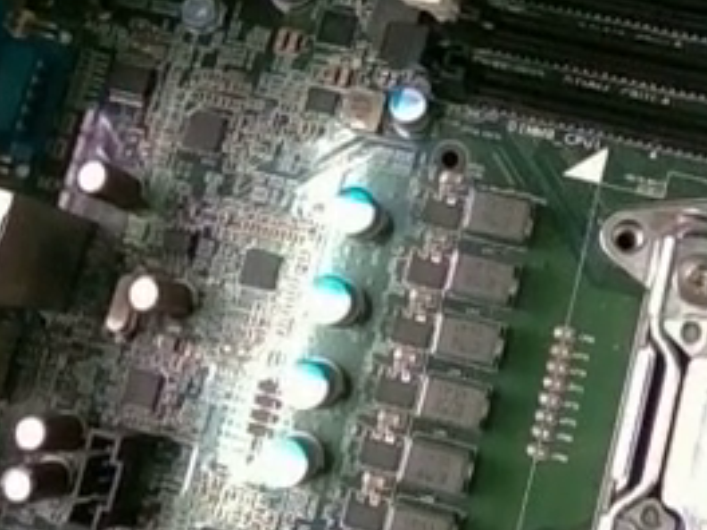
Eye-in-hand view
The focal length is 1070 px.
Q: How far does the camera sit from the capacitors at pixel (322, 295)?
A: Roughly 17.3 cm from the viewpoint.
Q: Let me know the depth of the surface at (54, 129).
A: I'd say 19.2 cm.
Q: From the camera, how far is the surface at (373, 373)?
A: I'd say 17.8 cm.
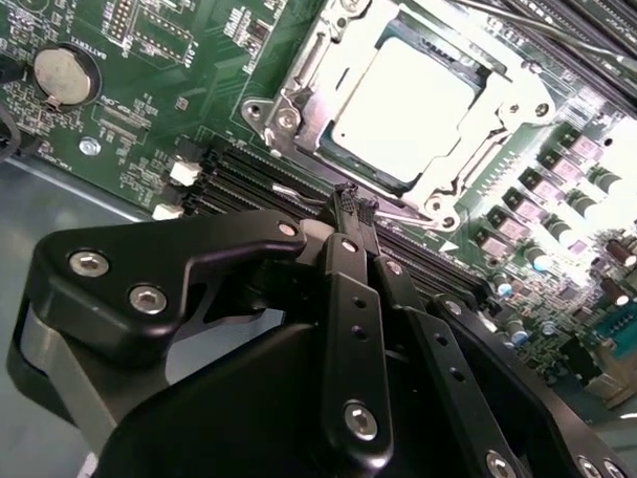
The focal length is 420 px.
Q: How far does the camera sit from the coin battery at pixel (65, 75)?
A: Roughly 14.8 cm from the viewpoint.
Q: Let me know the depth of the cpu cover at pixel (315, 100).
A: I'd say 15.0 cm.
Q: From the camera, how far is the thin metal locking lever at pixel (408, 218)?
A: I'd say 18.0 cm.
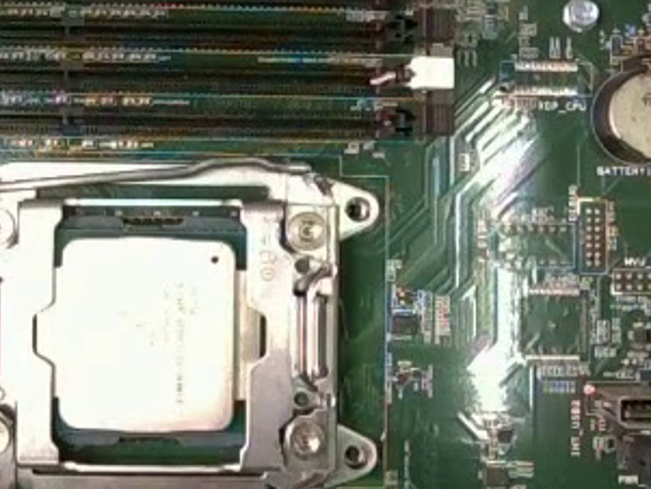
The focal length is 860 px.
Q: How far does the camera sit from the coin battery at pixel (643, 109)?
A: Roughly 20.5 cm from the viewpoint.
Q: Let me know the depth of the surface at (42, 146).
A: I'd say 18.7 cm.
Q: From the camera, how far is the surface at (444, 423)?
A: I'd say 20.6 cm.
